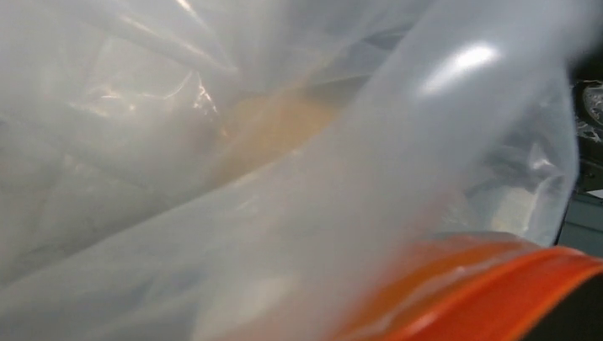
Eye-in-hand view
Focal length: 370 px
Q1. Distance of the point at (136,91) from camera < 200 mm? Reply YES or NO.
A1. YES.

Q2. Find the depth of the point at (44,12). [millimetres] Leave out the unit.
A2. 99

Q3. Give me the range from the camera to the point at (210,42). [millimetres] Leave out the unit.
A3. 143

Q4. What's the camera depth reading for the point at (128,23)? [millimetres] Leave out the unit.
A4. 117

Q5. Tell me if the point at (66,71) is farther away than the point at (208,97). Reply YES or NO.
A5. NO.

